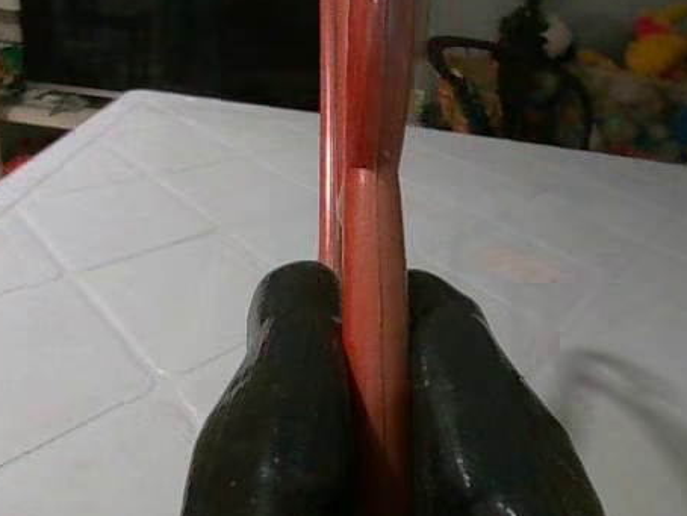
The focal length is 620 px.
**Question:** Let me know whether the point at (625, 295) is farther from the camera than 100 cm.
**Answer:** no

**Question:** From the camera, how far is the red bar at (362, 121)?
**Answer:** 8.0 cm from the camera.

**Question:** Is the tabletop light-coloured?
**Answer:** Yes, the tabletop is white or pale grey.

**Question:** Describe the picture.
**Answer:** Two dark gripper fingers are around long, shiny reddish pieces above a pale table with a line pattern, with a dark screen-like panel and a blurry pile of colourful things in the background.

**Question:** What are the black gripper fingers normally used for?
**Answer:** They are used for grasping and holding objects.

